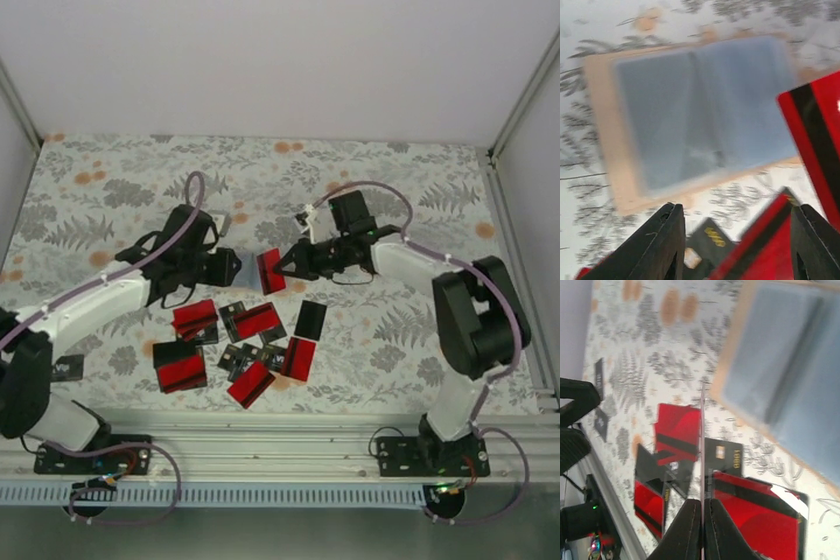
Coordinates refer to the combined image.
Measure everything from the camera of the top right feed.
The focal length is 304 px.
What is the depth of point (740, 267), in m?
0.21
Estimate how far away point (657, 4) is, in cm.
22.7
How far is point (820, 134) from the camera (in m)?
0.15
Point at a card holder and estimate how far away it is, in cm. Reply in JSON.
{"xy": [694, 120], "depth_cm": 21.7}
